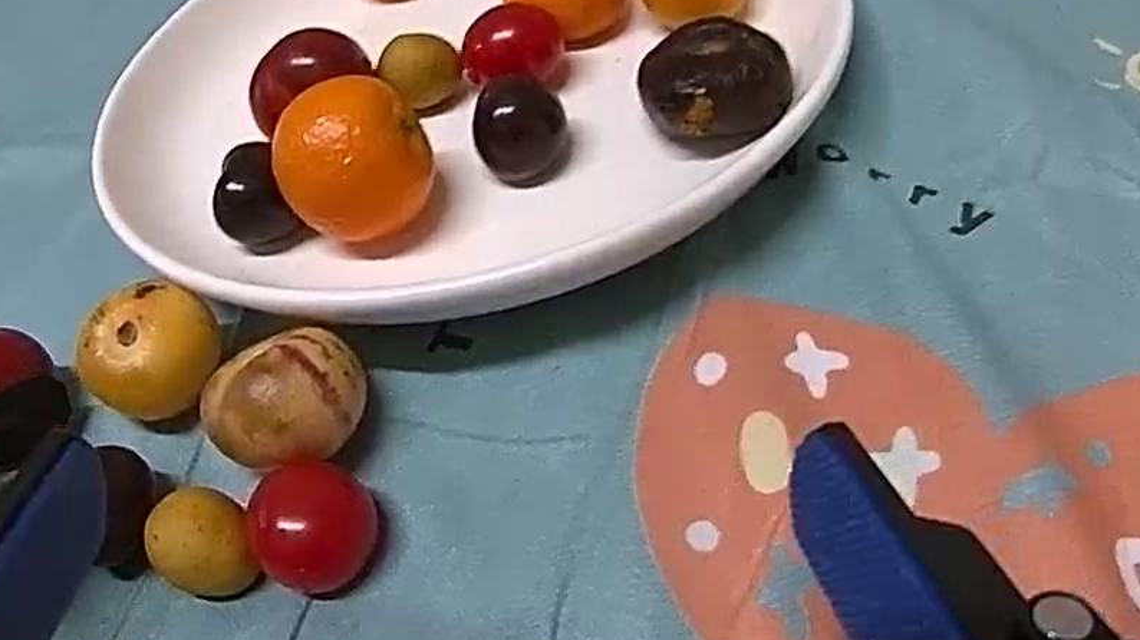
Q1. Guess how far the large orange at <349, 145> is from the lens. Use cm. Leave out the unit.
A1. 23.0

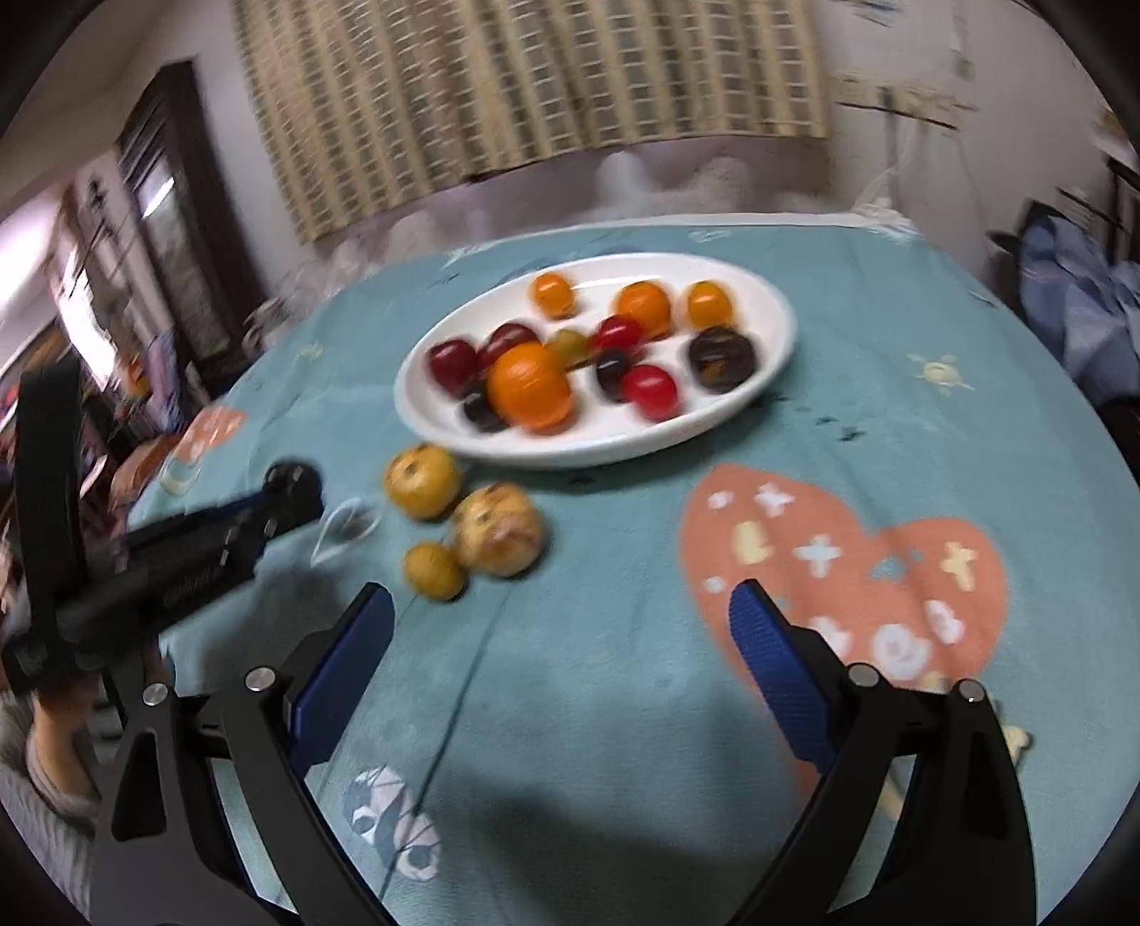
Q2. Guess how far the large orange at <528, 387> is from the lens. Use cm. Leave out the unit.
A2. 21.6

